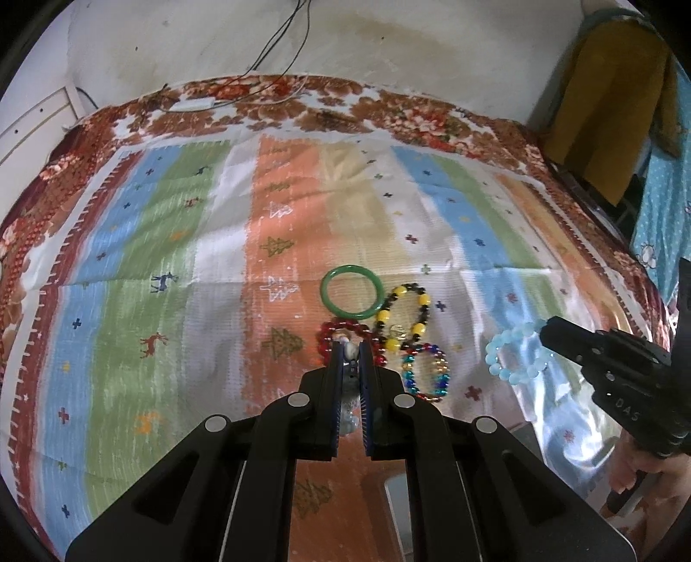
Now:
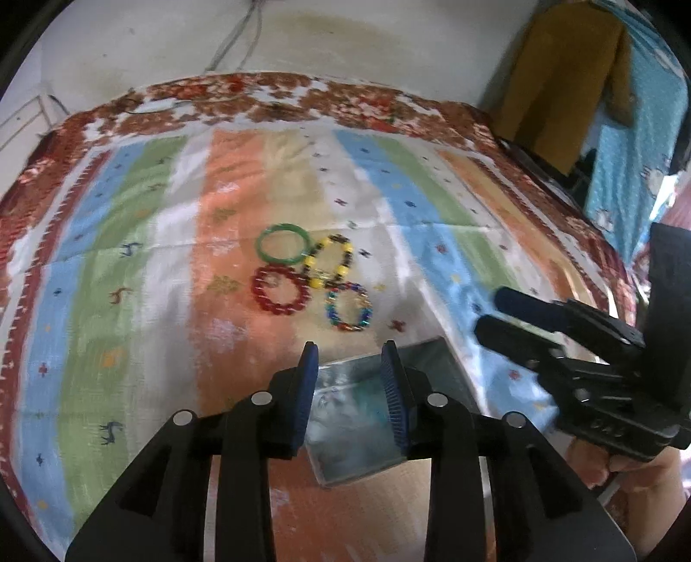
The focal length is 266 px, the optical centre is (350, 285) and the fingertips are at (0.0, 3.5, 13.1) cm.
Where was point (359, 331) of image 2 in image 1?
[438, 402]
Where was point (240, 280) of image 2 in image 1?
[304, 337]
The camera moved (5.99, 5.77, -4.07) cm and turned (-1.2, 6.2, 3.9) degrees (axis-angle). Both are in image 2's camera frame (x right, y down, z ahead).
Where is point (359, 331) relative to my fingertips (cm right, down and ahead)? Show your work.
Match in image 1: (438, 402)
Lens distortion: too large to triangulate
Depth by eye ~ 29.8 cm
Right of the camera = (x - centre x) * depth / focal length = (359 - 350) * 29.8 / 266 = 1.0 cm
Down from the camera = (y - centre y) * depth / focal length = (331 - 285) * 29.8 / 266 = 5.2 cm
From the fingertips = (right, down, depth) - fingertips = (1.0, 5.2, 29.8) - (0.0, 3.5, 13.1) = (1.0, 1.7, 16.7) cm
Would closing now pinch that exact spot? no
